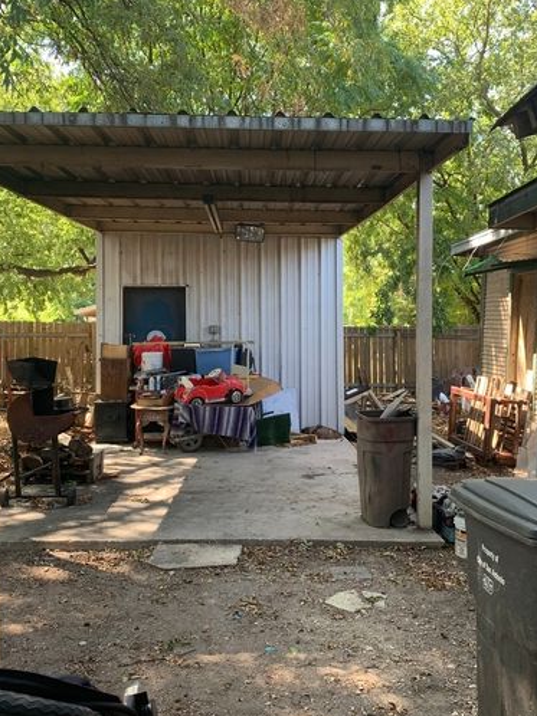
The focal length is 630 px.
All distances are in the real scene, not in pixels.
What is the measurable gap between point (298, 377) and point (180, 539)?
17.6ft

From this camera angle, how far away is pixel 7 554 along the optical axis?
194 inches

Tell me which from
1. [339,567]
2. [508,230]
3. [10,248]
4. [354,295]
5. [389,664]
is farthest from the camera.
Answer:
[354,295]

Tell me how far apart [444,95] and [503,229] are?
8785 millimetres

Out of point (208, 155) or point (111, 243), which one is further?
point (111, 243)

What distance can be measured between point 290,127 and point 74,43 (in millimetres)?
4694

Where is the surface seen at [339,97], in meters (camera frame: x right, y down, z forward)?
(1.26, -4.68, 11.37)

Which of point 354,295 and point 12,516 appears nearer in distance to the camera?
point 12,516

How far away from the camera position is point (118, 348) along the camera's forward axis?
30.3ft

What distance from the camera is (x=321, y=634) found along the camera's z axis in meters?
3.57

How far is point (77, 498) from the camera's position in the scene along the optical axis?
627cm

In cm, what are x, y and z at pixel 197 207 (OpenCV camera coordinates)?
(-98, -209, 878)

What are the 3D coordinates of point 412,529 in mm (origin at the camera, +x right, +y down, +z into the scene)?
(1215, 1453, 5319)

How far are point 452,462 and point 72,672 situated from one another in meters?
6.19

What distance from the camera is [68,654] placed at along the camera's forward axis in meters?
3.35

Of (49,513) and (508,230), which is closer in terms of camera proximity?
(49,513)

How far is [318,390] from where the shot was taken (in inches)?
402

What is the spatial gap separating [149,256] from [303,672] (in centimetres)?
775

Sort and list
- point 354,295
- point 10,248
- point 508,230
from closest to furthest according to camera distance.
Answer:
point 508,230 → point 10,248 → point 354,295

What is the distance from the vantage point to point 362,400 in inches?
441

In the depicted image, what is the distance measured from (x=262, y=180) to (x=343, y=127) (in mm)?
2532

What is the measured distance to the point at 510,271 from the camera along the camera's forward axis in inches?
363

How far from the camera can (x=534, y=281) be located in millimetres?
8643
